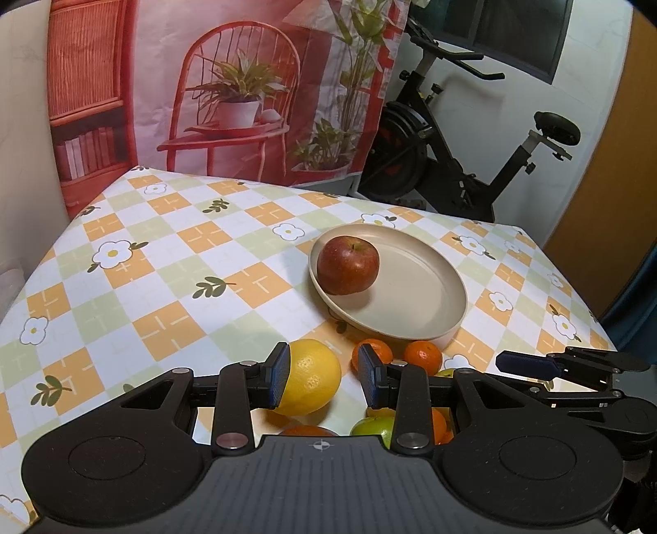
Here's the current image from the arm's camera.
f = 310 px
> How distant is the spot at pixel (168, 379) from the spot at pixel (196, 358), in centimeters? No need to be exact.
approx. 17 cm
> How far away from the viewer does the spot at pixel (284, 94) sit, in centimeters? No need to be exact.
approx. 84 cm
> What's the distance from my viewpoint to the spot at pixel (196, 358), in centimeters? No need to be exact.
approx. 25 cm
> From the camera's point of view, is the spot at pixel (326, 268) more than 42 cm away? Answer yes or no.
no
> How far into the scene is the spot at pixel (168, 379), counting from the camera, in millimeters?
approx. 88 mm
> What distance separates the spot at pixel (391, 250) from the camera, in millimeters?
approx. 415 mm
